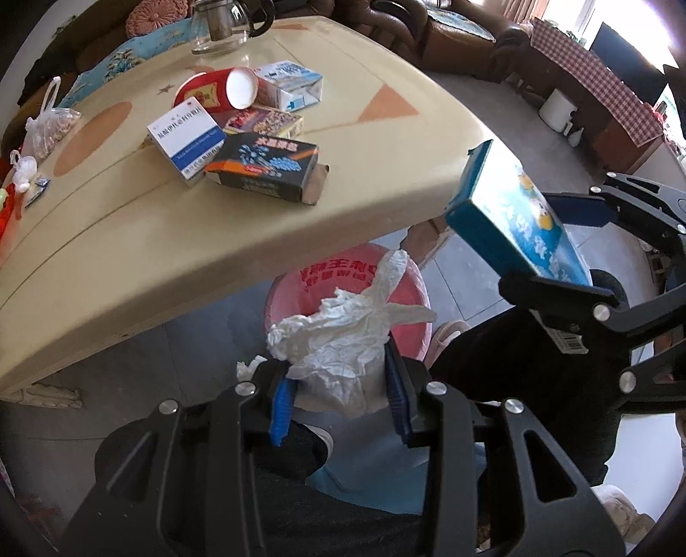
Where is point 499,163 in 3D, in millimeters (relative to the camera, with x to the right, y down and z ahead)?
(72, -52, 99)

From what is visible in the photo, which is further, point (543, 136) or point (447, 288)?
point (543, 136)

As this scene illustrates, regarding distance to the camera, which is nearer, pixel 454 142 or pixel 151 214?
pixel 151 214

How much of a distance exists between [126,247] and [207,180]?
0.11 m

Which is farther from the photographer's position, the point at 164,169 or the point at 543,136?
the point at 543,136

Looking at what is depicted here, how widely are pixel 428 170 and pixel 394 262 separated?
197 millimetres

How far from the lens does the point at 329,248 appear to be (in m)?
0.27

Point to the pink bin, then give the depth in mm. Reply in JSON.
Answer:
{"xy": [415, 340], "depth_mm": 402}

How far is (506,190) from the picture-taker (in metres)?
0.09

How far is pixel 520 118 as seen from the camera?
1.25 metres

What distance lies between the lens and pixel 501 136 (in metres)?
1.09

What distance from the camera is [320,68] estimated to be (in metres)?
0.34

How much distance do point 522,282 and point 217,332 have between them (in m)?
0.67

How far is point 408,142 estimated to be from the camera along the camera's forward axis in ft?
0.90

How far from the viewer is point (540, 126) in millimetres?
1286

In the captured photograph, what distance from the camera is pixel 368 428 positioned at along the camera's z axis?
1.850ft

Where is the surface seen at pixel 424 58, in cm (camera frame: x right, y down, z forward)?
(48.2, -129.1, 110.9)

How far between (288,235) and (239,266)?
0.05 m
